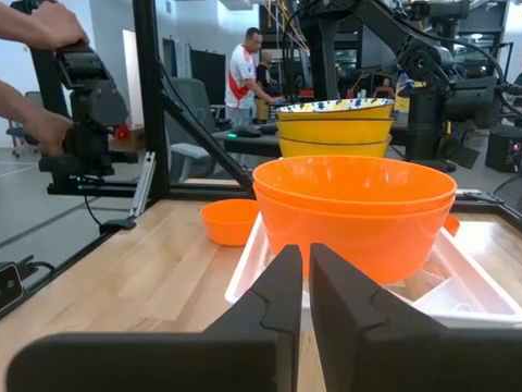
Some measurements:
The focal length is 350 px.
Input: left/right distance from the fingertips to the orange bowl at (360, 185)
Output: About 55 millimetres right, I think.
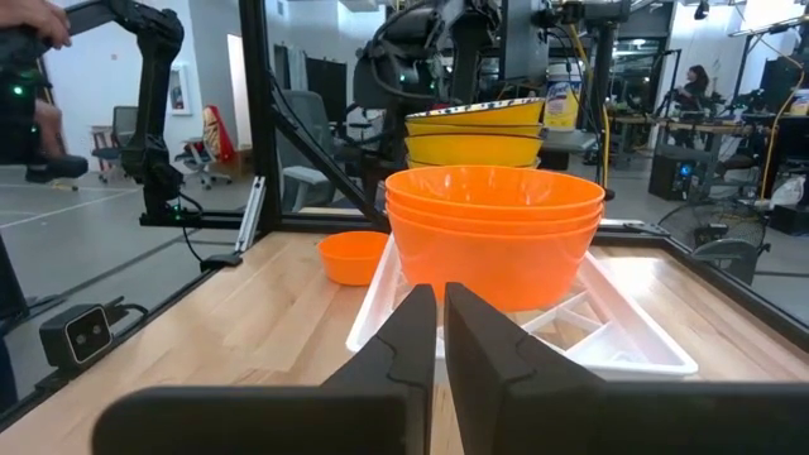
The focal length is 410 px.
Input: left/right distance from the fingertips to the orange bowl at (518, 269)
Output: About 43 millimetres right, I think.
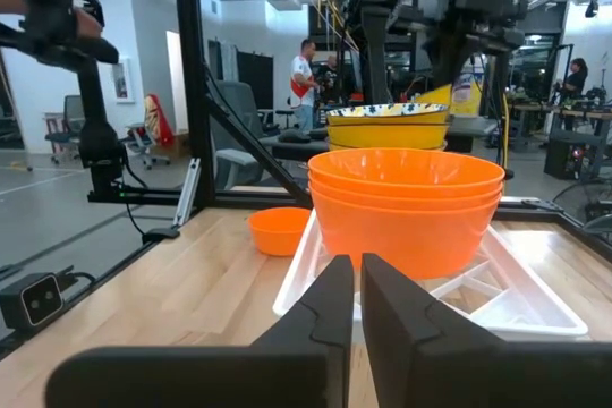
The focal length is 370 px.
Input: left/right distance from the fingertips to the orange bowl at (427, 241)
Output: About 42 millimetres right, I think.
